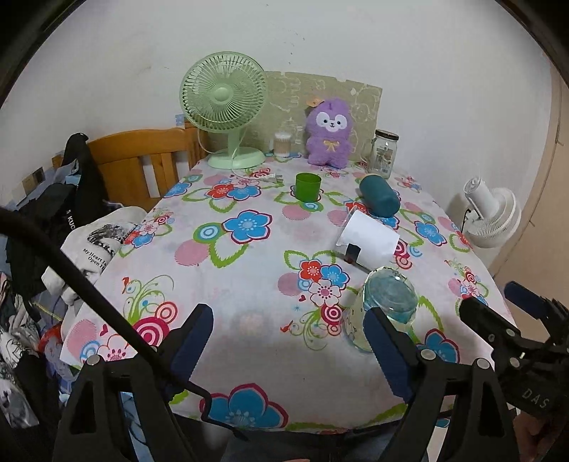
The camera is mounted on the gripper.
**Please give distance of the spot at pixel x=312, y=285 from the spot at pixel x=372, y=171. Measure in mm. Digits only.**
475

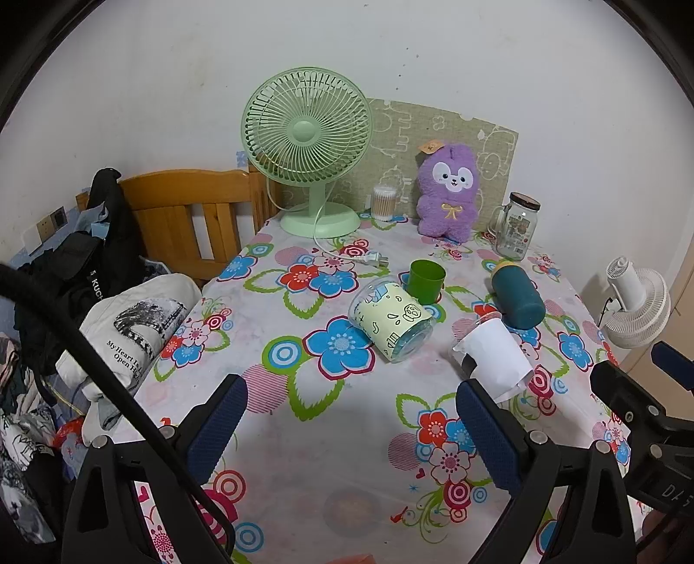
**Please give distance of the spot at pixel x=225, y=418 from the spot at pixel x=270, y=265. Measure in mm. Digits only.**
372

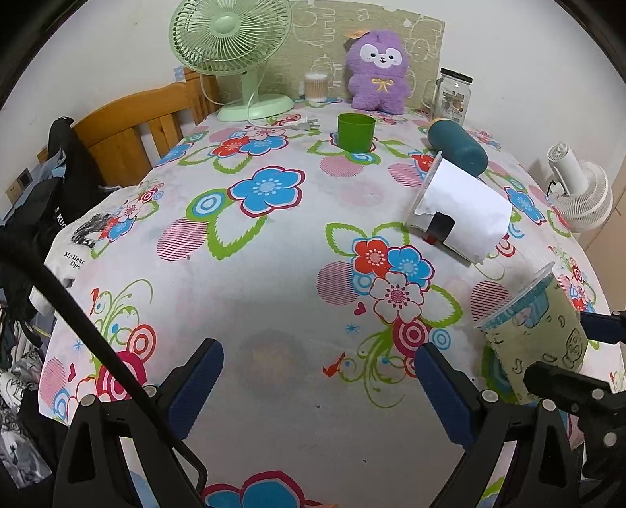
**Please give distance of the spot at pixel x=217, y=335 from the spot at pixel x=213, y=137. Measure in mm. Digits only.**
371

